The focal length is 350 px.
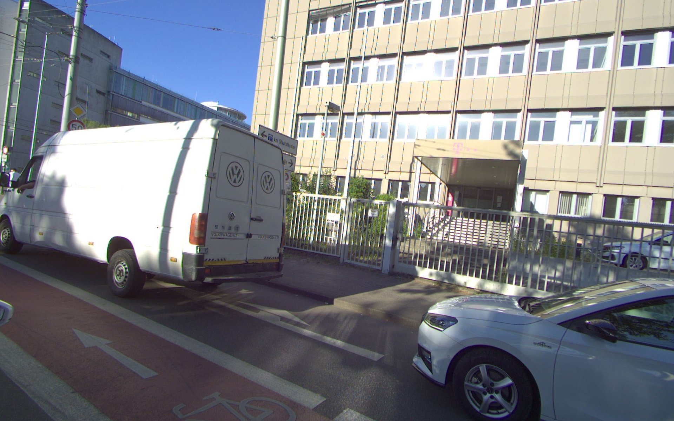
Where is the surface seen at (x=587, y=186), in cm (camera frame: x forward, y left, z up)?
(2202, -1581, 203)

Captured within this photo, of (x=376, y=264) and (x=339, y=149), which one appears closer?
(x=376, y=264)

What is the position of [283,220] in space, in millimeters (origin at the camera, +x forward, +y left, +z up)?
(5908, 935, -1)

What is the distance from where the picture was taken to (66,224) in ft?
19.1

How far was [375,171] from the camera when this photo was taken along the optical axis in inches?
1115

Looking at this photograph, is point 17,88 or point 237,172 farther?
point 17,88

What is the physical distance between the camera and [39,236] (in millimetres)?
6238

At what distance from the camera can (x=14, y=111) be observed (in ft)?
154

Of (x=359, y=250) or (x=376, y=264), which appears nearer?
(x=376, y=264)

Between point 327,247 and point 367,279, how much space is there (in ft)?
10.0

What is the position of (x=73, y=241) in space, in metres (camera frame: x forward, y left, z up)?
(5.70, 4.36, -0.34)

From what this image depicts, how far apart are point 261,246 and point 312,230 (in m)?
6.11

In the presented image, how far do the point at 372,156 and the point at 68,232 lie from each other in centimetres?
2454

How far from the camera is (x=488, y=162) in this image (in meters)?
16.2

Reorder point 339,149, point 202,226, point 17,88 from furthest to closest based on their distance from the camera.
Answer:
1. point 17,88
2. point 339,149
3. point 202,226

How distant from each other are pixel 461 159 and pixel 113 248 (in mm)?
14438

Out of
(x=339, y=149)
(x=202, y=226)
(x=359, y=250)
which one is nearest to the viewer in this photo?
(x=202, y=226)

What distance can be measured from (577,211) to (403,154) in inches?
488

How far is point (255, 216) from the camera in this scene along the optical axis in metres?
5.29

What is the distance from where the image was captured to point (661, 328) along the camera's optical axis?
3.58m

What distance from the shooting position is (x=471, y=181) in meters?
22.8

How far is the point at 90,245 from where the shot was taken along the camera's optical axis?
5448mm

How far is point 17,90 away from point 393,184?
53306mm
